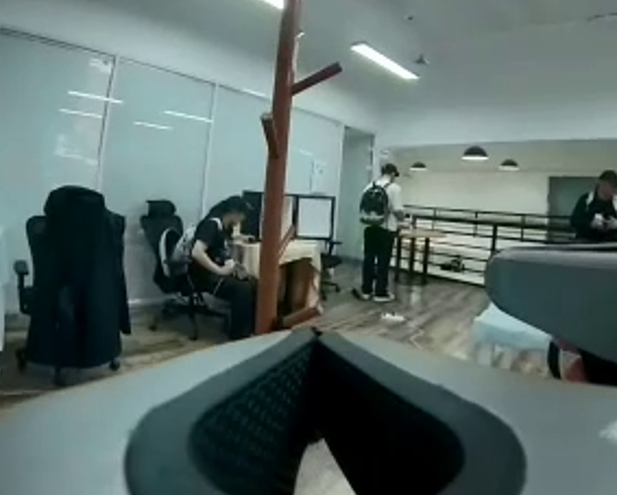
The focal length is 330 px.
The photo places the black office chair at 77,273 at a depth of 1.65 metres.
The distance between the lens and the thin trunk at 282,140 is 0.49 metres.
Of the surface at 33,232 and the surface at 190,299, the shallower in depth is the surface at 33,232.
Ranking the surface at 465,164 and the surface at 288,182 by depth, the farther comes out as the surface at 465,164.
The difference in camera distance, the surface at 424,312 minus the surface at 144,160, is 0.75 metres.
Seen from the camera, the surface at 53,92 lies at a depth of 2.19 metres.
